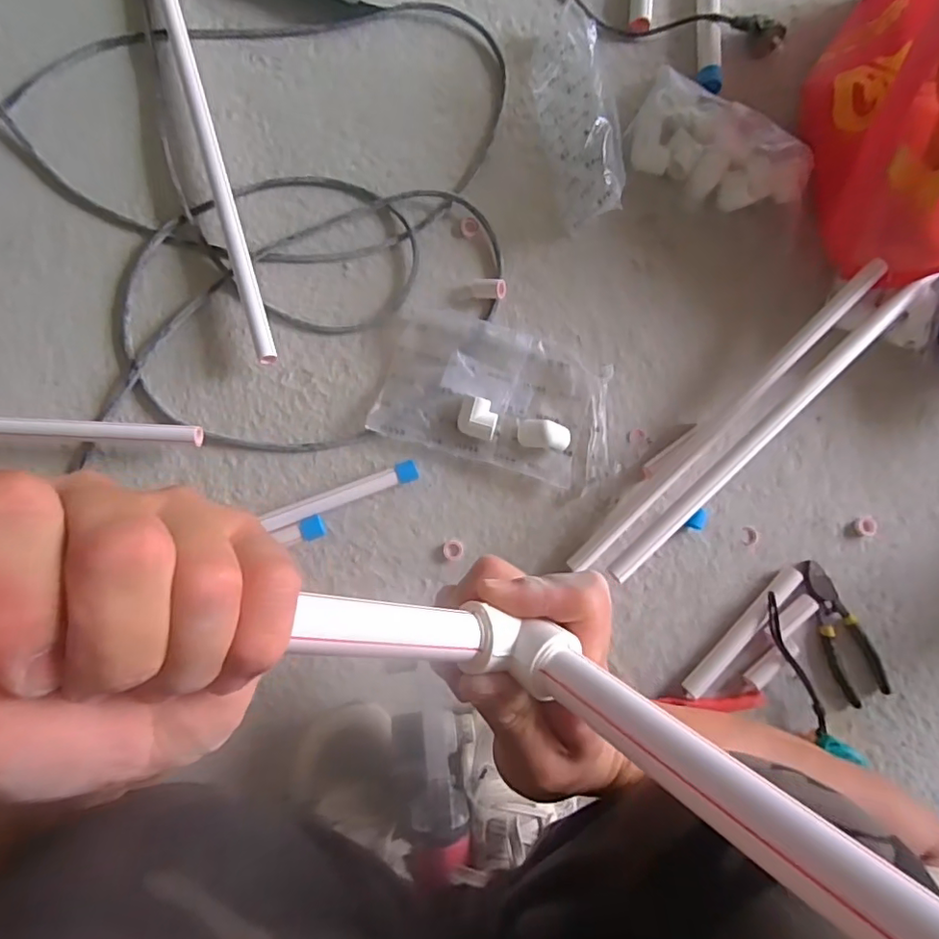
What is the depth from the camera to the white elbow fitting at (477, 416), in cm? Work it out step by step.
Edges: (483, 398), (472, 437)
True size across the line of sight ≈ 4.5 cm
Size in the image = √((483 - 472)² + (437 - 398)²) = 41 px
Focal length ≈ 550 px
Distance = focal length · true size / size in the image = 550 · 4.5 / 41 = 60.4 cm
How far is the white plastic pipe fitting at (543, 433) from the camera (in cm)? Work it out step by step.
Edges: (516, 432), (570, 437)
True size across the line of sight ≈ 5.9 cm
Size in the image = √((570 - 516)² + (437 - 432)²) = 54 px
Distance = focal length · true size / size in the image = 550 · 5.9 / 54 = 60.1 cm
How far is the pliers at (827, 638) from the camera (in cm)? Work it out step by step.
Edges: (817, 563), (883, 694)
True size across the line of sight ≈ 16.0 cm
Size in the image = √((883 - 817)² + (694 - 563)²) = 147 px
Distance = focal length · true size / size in the image = 550 · 16.0 / 147 = 59.9 cm
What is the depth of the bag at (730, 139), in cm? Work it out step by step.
Edges: (636, 114), (801, 198)
True size across the line of sight ≈ 21.4 cm
Size in the image = √((801 - 636)² + (198 - 114)²) = 185 px
Distance = focal length · true size / size in the image = 550 · 21.4 / 185 = 63.6 cm
